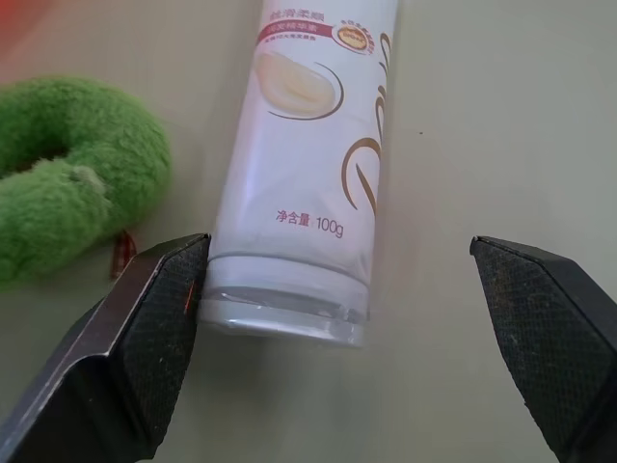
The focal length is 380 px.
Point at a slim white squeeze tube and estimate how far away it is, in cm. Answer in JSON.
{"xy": [292, 248], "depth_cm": 8.6}
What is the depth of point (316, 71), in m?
0.11
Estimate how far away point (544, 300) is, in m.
0.07
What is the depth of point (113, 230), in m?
0.10
